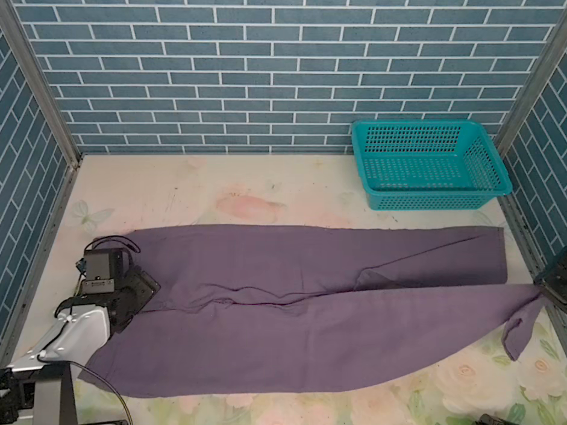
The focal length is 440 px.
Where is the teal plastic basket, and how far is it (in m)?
(447, 165), 1.218 m
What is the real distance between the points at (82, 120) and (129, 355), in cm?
63.9
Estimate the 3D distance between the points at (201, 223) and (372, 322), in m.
0.459
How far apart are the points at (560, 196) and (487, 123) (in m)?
0.271
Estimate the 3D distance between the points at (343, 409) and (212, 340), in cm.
28.4
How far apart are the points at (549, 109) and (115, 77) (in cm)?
104.2
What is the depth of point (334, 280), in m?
0.967
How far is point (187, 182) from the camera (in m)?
1.182
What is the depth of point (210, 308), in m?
0.914
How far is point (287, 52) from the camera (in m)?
1.024
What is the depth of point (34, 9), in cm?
94.5
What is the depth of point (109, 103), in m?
1.136
